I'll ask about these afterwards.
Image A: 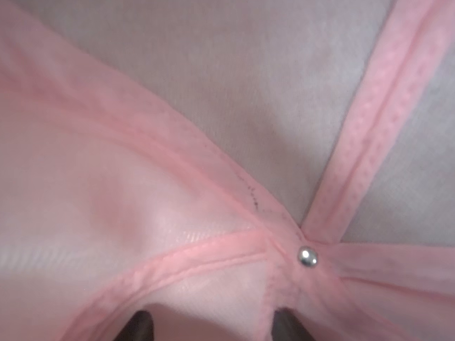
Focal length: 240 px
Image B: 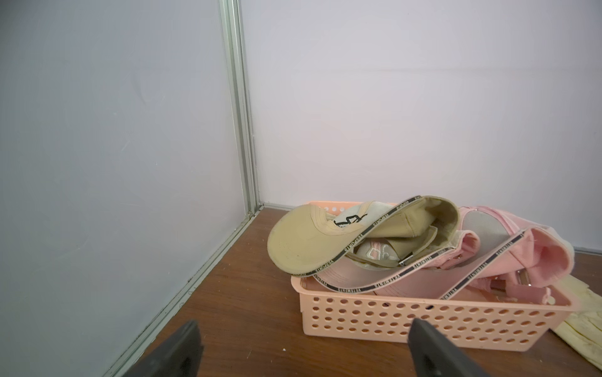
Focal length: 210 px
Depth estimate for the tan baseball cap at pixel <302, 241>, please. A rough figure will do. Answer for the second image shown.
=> Around 11 inches.
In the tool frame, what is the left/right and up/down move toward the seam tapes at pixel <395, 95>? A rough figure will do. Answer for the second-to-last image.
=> Approximately 2 inches right and 3 inches up.
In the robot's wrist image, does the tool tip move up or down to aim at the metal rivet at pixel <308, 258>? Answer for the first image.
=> Up.
